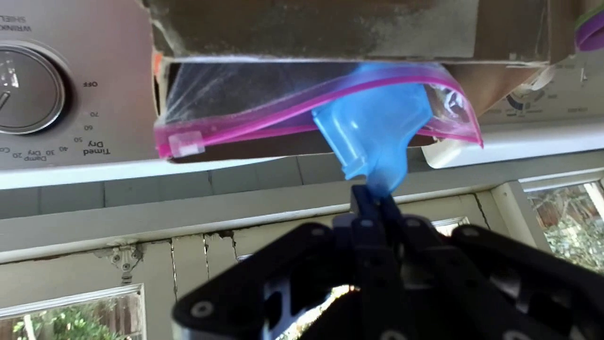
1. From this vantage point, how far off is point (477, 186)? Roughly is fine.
Approximately 72 centimeters.
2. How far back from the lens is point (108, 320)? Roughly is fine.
Approximately 51 centimeters.
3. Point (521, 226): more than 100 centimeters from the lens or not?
No.
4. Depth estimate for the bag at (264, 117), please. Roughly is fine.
Approximately 17 centimeters.
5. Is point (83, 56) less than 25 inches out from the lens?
Yes.
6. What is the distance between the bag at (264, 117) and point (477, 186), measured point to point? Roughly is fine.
Approximately 67 centimeters.
